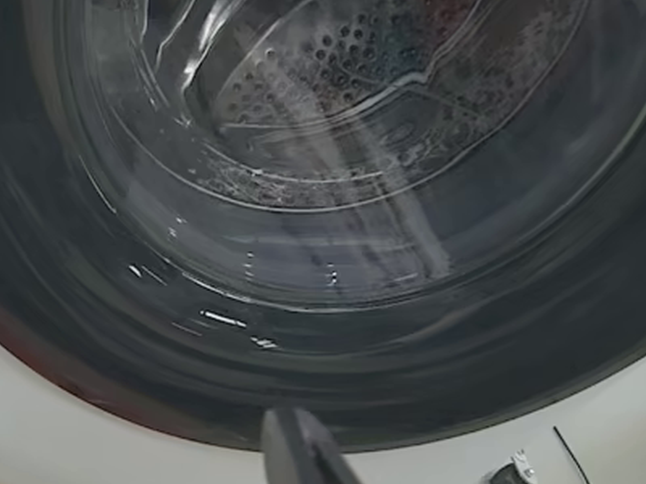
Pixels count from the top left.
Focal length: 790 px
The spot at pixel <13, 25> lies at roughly 373 mm from the camera.
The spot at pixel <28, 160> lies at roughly 399 mm from the camera.
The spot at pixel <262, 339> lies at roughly 479 mm from the camera.
